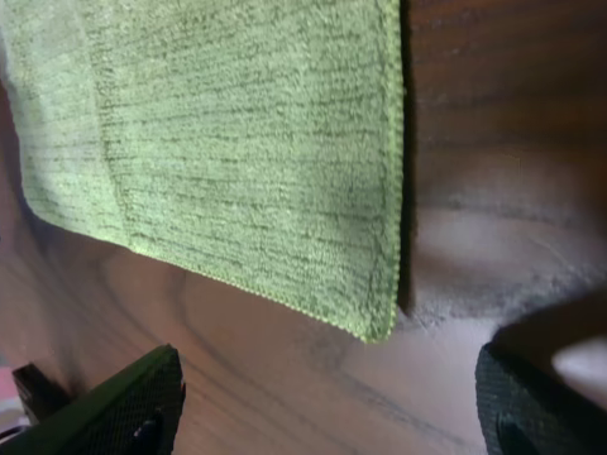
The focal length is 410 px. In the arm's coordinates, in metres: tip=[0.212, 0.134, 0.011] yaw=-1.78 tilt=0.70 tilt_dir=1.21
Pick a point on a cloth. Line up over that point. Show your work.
Cloth: at (208, 109)
Where the gripper would land: (376, 334)
Error right in the picture ≈ -0.069 m
Error up in the picture ≈ 0.056 m
Picture right, in the arm's axes = (cos(yaw), sin(yaw)) = (cos(-1.78), sin(-1.78)) = (-0.208, -0.978)
Picture up, in the arm's axes = (-sin(yaw), cos(yaw)) = (0.978, -0.208)
Move = error right × picture right + error up × picture up = -0.069 × (-0.208, -0.978) + 0.056 × (0.978, -0.208) = (0.069, 0.056) m
New position = tip + move = (0.212, 0.134) + (0.069, 0.056) = (0.281, 0.190) m
Distance to move = √(0.069² + 0.056²) = 0.089 m
Lined up before the move (within 0.02 m)? 0.089 ≥ 0.02, so no
